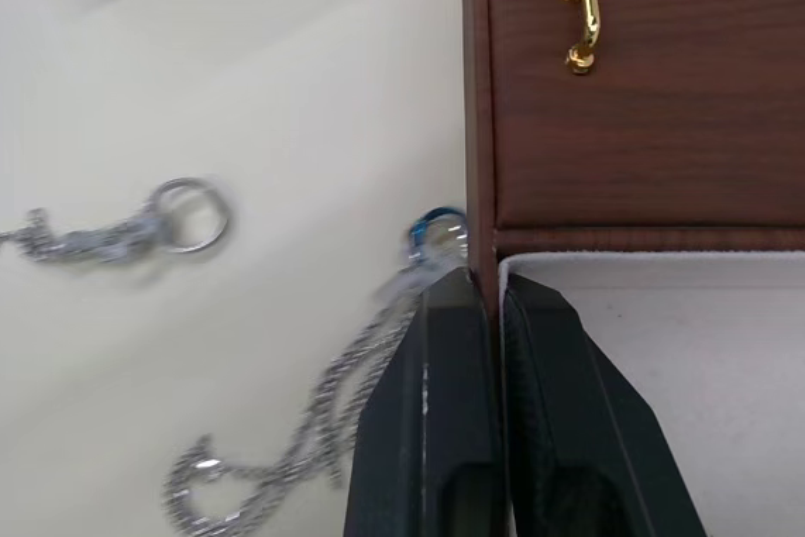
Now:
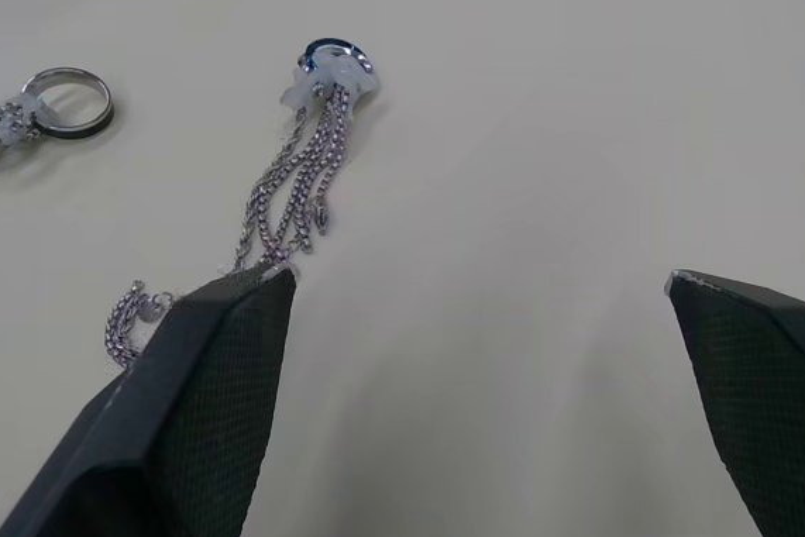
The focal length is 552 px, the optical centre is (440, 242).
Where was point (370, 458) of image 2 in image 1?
out of view
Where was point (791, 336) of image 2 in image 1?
on the gripper
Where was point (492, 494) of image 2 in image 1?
out of view
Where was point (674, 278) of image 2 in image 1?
on the gripper
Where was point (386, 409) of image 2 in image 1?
out of view
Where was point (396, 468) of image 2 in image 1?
out of view
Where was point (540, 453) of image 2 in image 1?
out of view
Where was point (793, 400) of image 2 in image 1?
on the gripper
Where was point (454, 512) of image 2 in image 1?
out of view
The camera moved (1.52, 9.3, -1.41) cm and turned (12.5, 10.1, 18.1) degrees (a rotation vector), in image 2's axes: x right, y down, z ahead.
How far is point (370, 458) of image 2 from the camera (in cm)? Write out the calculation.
In image 1: out of view, so can't triangulate
Estimated depth ≈ 11.1 cm
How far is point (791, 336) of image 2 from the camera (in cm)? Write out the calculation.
In image 1: it moves with the camera, so can't triangulate
Estimated depth ≈ 6.8 cm
